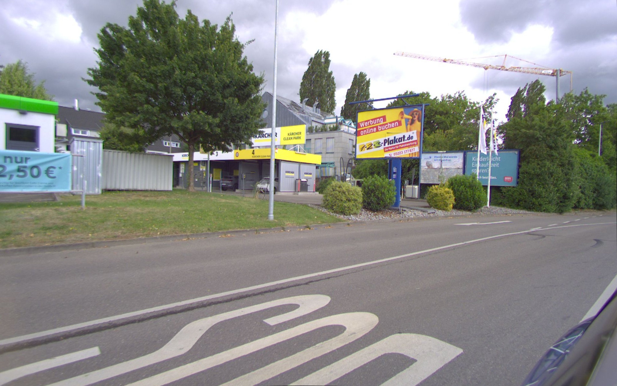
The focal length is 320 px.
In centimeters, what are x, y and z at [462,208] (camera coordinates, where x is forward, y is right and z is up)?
(1963, 976, -114)

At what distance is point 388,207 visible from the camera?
1565 centimetres

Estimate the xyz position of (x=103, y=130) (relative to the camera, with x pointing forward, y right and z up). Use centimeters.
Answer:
(1969, -1240, 349)

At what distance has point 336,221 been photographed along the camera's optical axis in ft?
38.5

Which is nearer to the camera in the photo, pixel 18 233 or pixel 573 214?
pixel 18 233

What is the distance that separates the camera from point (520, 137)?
24.6 meters

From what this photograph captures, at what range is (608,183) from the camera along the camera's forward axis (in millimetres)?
27277

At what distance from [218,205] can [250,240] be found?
3685 mm

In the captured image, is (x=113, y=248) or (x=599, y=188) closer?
(x=113, y=248)

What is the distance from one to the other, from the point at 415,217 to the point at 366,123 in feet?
19.4

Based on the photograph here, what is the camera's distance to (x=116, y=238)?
7.14 metres

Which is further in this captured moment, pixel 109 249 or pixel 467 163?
pixel 467 163

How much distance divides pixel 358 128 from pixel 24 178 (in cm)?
1458

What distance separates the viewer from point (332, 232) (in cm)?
994

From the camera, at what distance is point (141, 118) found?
1312 cm

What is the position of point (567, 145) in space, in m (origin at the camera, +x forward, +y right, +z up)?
(23.74, 19.60, 3.16)

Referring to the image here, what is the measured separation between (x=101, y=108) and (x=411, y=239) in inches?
465

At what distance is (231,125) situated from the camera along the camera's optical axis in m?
13.5

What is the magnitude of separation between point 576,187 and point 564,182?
90cm

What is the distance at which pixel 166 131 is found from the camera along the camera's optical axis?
15575 mm

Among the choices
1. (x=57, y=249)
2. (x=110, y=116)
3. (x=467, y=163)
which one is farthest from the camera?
(x=467, y=163)

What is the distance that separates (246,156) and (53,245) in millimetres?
21005

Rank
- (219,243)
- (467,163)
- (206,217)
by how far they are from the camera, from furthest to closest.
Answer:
(467,163) → (206,217) → (219,243)
